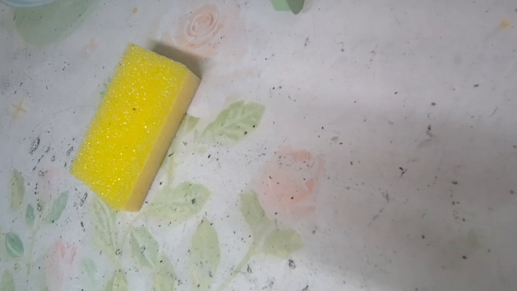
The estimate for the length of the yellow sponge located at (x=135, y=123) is 0.11 m.
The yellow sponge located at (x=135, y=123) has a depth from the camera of 0.24 m.
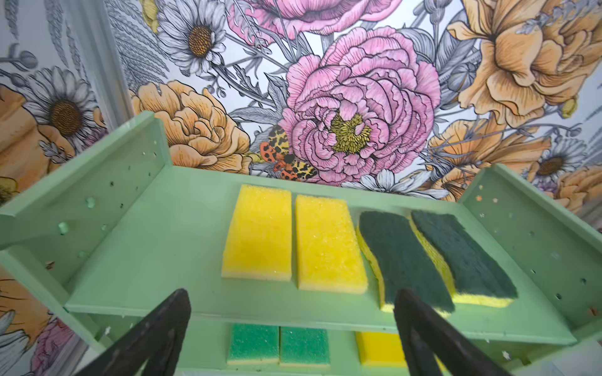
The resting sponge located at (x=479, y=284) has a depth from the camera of 0.22 m.
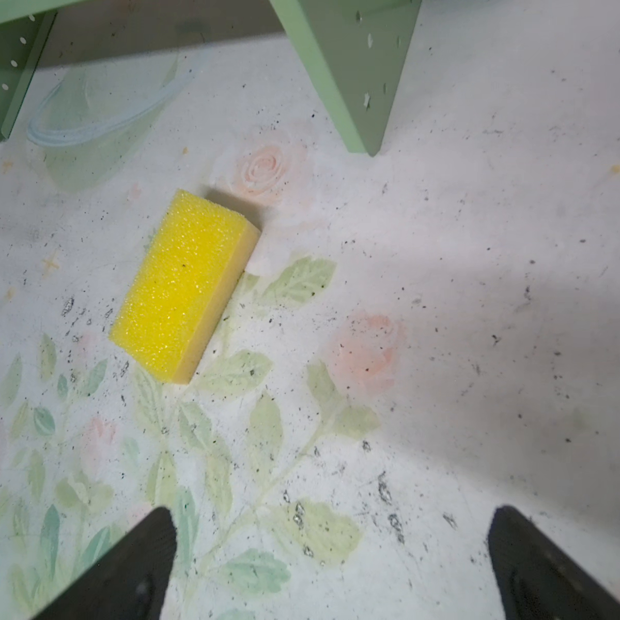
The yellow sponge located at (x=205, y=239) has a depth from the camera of 0.23 m.
